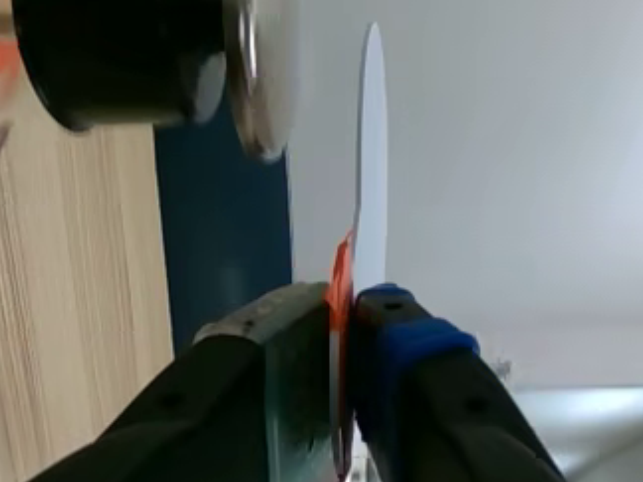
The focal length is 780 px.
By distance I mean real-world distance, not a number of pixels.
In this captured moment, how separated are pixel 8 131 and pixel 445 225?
5.888 ft

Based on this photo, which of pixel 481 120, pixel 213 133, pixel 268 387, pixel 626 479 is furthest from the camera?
pixel 626 479

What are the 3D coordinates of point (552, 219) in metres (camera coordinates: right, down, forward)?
(0.616, -0.059, 2.024)

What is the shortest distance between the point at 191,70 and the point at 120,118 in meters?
0.016

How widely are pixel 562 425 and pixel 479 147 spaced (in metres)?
1.470

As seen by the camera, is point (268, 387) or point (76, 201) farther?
point (76, 201)

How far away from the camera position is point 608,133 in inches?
66.10

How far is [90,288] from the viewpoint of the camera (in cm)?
44.4

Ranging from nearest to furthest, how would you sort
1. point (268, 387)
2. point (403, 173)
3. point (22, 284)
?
point (268, 387), point (22, 284), point (403, 173)

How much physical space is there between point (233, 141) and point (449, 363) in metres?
0.530

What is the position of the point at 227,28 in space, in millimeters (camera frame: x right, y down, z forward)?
(-14, -33, 125)

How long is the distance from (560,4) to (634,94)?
0.319 m

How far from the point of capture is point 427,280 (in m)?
2.430

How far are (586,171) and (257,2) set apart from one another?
1.807 m

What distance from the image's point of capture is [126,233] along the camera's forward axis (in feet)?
1.646

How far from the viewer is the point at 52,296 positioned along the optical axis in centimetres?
40.0

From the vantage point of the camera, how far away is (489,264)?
2.299 metres

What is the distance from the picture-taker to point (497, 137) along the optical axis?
172.5 centimetres

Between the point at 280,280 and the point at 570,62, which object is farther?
the point at 570,62

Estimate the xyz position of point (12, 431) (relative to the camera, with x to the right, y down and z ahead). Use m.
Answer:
(-0.135, 0.085, 0.355)

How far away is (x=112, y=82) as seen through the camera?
0.450 feet

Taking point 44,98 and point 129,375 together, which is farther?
point 129,375

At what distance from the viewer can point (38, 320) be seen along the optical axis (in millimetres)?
385
